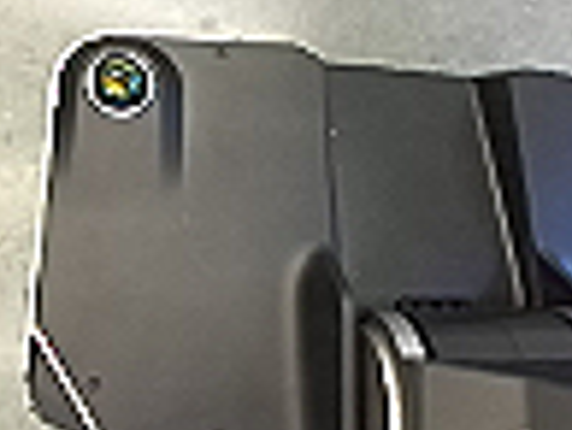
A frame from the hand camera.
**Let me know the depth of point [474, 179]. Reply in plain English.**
Seen from the camera, point [474, 179] lies at a depth of 52.9 cm.

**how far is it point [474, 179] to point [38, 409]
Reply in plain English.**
The 3D distance between point [474, 179] and point [38, 409] comes to 43.2 cm.

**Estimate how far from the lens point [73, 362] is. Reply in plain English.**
Point [73, 362] lies at roughly 38.3 cm from the camera.

